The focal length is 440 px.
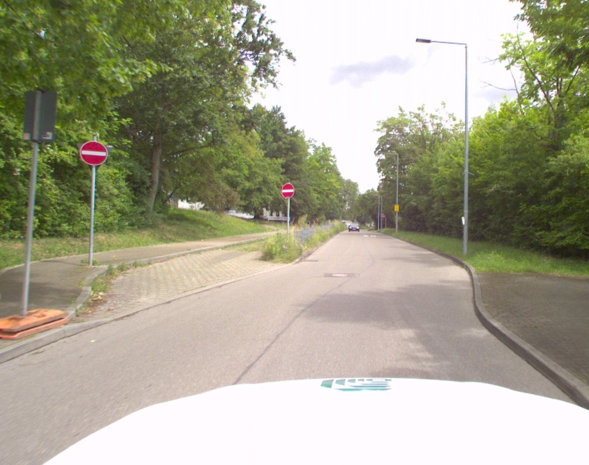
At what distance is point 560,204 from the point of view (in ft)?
41.3

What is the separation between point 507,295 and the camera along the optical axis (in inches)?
298

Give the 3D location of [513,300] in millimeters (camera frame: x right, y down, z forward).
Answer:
(3724, 1141, 7038)

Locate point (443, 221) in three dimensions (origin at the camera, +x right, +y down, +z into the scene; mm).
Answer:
(10491, -738, 29410)

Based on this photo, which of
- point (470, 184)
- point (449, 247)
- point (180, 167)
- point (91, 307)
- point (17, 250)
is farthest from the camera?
point (180, 167)

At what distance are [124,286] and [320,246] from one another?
48.3 ft

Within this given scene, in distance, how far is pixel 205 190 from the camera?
2941cm

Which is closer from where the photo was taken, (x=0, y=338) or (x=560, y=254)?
(x=0, y=338)

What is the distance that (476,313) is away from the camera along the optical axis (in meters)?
6.48

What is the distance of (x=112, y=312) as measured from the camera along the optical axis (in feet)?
24.1

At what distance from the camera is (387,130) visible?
42.6 metres

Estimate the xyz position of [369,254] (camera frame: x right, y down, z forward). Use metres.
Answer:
(3.39, 0.93, 18.89)

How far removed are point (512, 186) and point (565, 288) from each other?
8.02m

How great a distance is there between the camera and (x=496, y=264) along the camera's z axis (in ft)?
38.0

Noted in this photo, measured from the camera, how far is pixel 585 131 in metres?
12.9

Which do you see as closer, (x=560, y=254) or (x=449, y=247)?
(x=560, y=254)

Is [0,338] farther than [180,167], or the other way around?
[180,167]

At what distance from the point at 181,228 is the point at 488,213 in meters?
16.3

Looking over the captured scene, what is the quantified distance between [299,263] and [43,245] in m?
7.59

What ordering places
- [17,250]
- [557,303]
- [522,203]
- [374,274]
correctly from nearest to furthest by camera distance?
[557,303] → [374,274] → [17,250] → [522,203]

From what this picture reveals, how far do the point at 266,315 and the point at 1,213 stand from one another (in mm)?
9554

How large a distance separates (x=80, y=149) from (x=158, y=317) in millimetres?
10860

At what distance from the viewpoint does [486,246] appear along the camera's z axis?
1773cm
